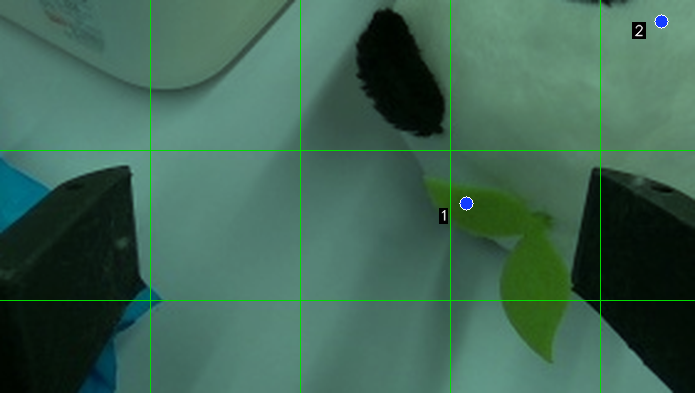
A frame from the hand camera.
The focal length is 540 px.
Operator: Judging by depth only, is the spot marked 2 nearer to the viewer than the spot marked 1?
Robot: yes
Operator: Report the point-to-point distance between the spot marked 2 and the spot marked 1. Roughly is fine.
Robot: 0.06 m
